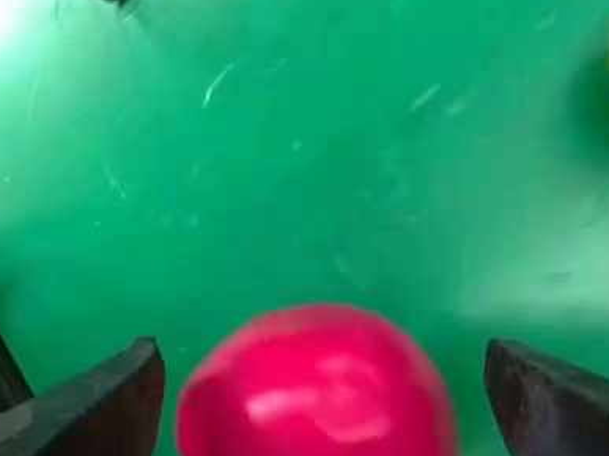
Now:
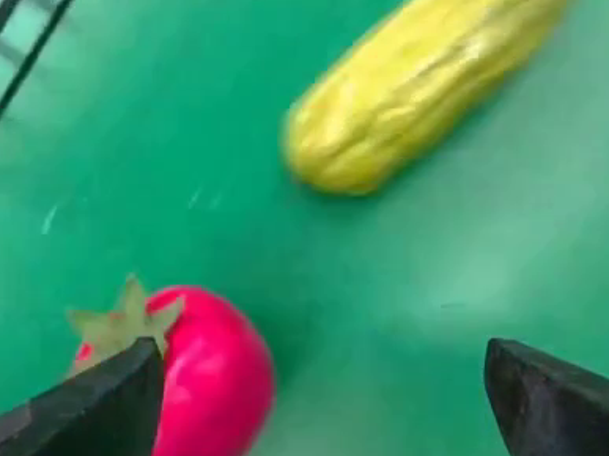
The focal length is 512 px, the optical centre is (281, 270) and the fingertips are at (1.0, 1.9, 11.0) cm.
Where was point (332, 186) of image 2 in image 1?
out of view
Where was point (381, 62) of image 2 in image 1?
out of view
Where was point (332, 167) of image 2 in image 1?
out of view
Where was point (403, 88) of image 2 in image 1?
out of view
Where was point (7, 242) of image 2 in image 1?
[155, 105]
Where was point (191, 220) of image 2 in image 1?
[403, 129]
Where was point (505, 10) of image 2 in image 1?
out of view
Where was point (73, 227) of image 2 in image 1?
[244, 103]
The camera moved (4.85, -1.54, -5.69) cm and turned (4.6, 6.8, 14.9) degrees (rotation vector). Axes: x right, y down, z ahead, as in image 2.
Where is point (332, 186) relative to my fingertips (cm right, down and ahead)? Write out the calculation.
Match in image 1: out of view, so can't triangulate
Estimated depth ≈ 18.1 cm
Right of the camera = (x − centre x) × depth / focal length = (332 − 281) × 18.1 / 512 = 1.8 cm
Down from the camera = (y − centre y) × depth / focal length = (186 − 270) × 18.1 / 512 = -3.0 cm
From the fingertips = (right, down, depth) − fingertips = (1.8, -3.0, 18.1) − (1.0, 1.9, 11.0) = (0.8, -4.9, 7.1) cm
Would the fingertips close on that exact spot? no
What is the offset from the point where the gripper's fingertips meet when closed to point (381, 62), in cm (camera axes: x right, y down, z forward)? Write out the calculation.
Match in image 1: out of view, so can't triangulate
Estimated depth ≈ 16.9 cm
Right of the camera = (x − centre x) × depth / focal length = (381 − 281) × 16.9 / 512 = 3.3 cm
Down from the camera = (y − centre y) × depth / focal length = (62 − 270) × 16.9 / 512 = -6.9 cm
From the fingertips = (right, down, depth) − fingertips = (3.3, -6.9, 16.9) − (1.0, 1.9, 11.0) = (2.3, -8.8, 5.9) cm
Would the fingertips close on that exact spot? no
